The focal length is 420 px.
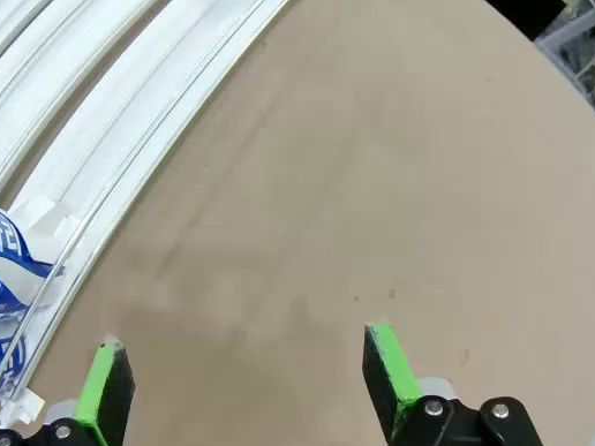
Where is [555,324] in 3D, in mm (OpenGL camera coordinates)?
(231, -89, -317)

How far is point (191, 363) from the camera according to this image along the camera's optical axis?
0.775 ft

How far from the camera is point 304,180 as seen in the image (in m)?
0.271

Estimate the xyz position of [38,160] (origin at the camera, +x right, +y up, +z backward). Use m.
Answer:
(-0.159, 0.039, -0.221)

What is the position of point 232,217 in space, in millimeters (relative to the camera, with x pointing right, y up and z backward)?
(-40, 4, -255)

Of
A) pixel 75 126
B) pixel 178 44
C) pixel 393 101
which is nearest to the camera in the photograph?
pixel 75 126

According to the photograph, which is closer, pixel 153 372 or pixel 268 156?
pixel 153 372

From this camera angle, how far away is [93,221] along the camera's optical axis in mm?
225

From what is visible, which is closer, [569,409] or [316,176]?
[316,176]

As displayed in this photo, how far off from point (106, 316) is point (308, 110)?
18.8 cm

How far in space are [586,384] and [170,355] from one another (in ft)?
1.261

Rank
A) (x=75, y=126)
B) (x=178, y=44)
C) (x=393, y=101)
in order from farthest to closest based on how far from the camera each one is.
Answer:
1. (x=393, y=101)
2. (x=178, y=44)
3. (x=75, y=126)

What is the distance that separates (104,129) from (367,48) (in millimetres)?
201

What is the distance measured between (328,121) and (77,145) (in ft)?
0.544

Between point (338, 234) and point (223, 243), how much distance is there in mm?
75

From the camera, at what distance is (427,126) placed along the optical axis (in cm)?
30.4

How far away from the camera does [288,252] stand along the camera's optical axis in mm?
262

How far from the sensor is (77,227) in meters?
0.221

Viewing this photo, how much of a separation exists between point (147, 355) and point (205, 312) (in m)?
0.045

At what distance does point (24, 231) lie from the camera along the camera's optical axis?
0.201 m

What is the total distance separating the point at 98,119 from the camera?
9.19 inches

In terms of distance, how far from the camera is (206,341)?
241 millimetres
